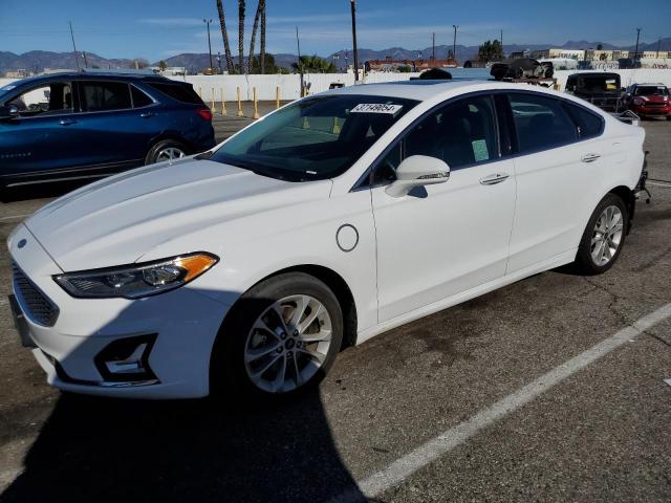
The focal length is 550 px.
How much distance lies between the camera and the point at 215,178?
3217mm

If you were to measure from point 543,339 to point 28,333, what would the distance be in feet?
9.73

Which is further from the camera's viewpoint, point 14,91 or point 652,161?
point 652,161

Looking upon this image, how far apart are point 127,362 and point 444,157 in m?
2.13

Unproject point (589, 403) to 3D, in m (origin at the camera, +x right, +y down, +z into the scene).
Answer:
(1.31, 0.79, 2.84)

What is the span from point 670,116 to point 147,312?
25079mm

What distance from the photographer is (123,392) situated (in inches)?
94.7

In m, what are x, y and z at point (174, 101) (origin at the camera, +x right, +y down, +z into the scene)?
(-2.41, -2.25, 8.23)

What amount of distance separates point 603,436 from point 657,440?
233 millimetres

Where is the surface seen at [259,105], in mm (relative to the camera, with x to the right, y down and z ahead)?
(-4709, -9062, 34094)

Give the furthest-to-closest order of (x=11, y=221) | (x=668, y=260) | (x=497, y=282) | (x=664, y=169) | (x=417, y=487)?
1. (x=664, y=169)
2. (x=11, y=221)
3. (x=668, y=260)
4. (x=497, y=282)
5. (x=417, y=487)

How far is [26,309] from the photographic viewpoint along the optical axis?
2.58 m

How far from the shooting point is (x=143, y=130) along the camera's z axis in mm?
7809

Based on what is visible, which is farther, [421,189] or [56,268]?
[421,189]

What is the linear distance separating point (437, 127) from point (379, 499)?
2144 millimetres

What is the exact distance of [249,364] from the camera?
265cm

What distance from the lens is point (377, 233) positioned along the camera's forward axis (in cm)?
292

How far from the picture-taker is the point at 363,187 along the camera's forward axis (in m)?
2.95

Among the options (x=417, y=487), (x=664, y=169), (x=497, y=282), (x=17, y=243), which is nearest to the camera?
(x=417, y=487)

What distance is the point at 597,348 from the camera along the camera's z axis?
344 centimetres

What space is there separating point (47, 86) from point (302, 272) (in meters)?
6.42

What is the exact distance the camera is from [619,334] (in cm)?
361

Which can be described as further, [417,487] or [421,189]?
[421,189]
